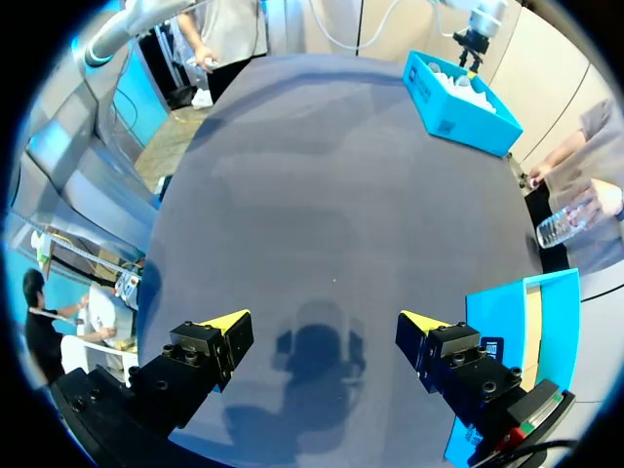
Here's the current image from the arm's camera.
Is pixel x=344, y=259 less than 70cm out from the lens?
yes
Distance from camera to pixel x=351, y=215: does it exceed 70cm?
no
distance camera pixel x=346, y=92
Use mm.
501
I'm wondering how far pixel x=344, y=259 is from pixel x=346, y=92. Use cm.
51.0
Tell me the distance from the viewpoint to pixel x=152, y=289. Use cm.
29.2
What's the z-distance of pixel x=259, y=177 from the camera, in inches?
14.9
